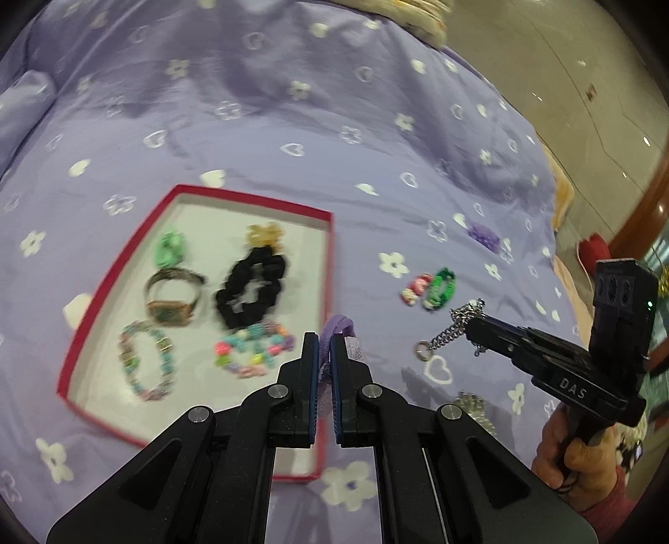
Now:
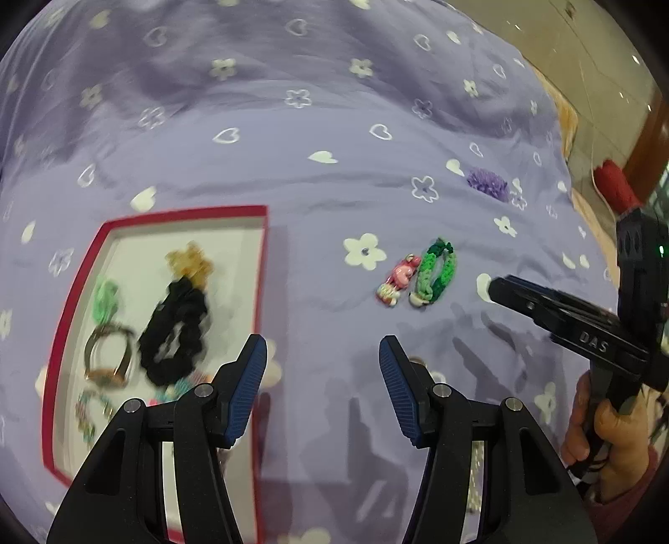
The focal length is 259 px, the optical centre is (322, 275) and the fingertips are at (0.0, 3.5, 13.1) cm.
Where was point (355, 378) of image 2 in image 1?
[387, 350]
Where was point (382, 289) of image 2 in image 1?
[405, 292]
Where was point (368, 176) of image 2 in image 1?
[397, 211]
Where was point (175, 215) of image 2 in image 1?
[251, 199]
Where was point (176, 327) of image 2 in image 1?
[251, 283]
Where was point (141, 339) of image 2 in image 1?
[220, 285]
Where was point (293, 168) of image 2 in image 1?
[344, 190]
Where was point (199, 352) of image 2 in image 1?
[272, 306]
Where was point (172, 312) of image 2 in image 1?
[250, 270]
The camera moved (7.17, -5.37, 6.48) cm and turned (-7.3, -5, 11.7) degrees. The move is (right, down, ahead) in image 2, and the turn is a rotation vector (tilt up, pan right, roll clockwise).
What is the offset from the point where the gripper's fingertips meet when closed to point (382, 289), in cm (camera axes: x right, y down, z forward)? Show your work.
Match in image 1: (405, 292)
Lens distortion: small
Without the rotation = (405, 292) rotated by (7.3, 5, -11.7) degrees = (429, 239)
Parallax in y = 239 - 289 = -50 px
Pixels from centre = 239 - 275 = -36 px
Depth = (focal length × move down - pixels from centre × move ahead) / parallax = (259 × (-5.37) - (-36) × 6.48) / (-50) = (-1390.83 - (-233.28)) / (-50) = -1157.55 / (-50) = 23.2 cm
Right of the camera = (x - centre x) × depth / focal length = (382 - 322) × 23.2 / 259 = 5.4 cm
Down from the camera = (y - centre y) × depth / focal length = (289 - 275) × 23.2 / 259 = 1.3 cm
From the fingertips = (right, down, depth) - fingertips = (5.4, 1.3, 23.2) - (0.0, 3.5, 13.1) = (5.4, -2.2, 10.1) cm
Is that point where the fingertips would close? no
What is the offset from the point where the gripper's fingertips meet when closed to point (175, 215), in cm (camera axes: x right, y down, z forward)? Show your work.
Match in image 1: (251, 199)
Lens distortion: too large to triangulate
Estimated depth ≈ 23.8 cm
Right of the camera ≈ -15.6 cm
Down from the camera ≈ -6.3 cm
From the fingertips = (right, down, depth) - fingertips = (-15.6, -6.3, 23.8) - (0.0, 3.5, 13.1) = (-15.6, -9.8, 10.7) cm
Is that point where the fingertips would close? no
